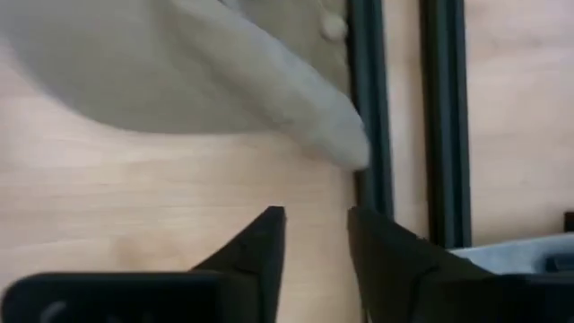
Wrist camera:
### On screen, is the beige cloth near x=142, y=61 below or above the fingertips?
above

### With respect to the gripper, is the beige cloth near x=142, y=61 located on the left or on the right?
left

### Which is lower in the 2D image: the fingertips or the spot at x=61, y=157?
the fingertips

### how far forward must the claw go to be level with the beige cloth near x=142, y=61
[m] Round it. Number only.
0.10

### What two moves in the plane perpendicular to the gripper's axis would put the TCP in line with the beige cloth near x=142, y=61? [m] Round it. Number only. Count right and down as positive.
[-0.10, -0.05]

